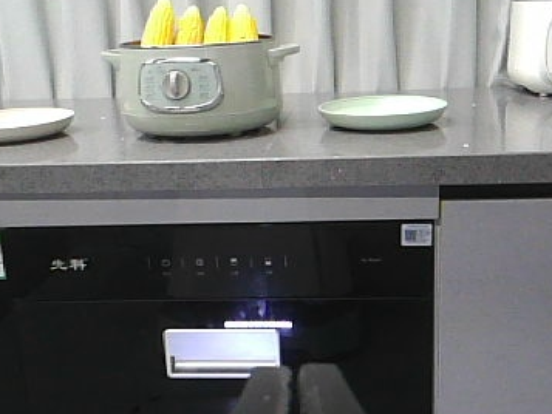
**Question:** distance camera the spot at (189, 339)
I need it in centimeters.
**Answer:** 107.5

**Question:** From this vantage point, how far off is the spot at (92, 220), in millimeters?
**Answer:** 1037

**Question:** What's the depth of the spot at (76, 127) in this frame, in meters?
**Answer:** 1.272

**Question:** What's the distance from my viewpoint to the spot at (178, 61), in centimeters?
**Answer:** 106.0

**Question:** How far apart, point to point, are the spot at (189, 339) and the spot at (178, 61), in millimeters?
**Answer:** 386

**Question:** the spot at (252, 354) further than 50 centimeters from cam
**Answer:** Yes.

